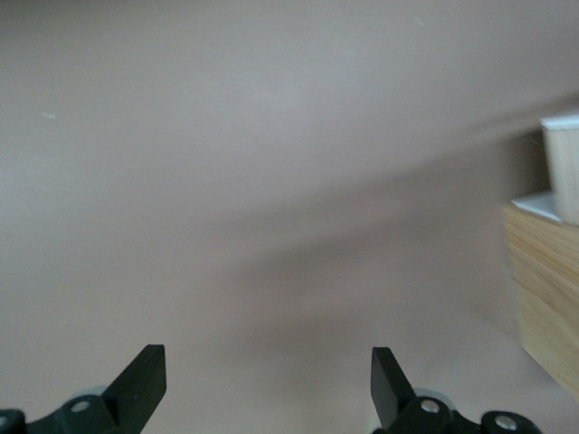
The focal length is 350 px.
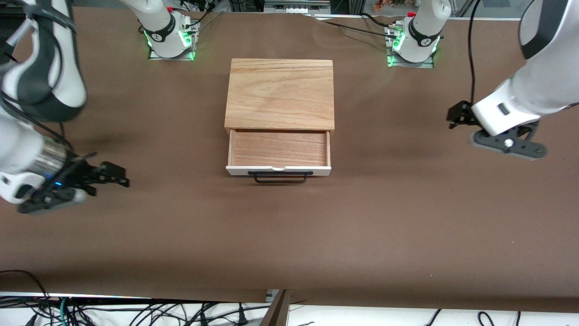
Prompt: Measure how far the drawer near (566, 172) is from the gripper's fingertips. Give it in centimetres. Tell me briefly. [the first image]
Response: Close to 43.7 cm.

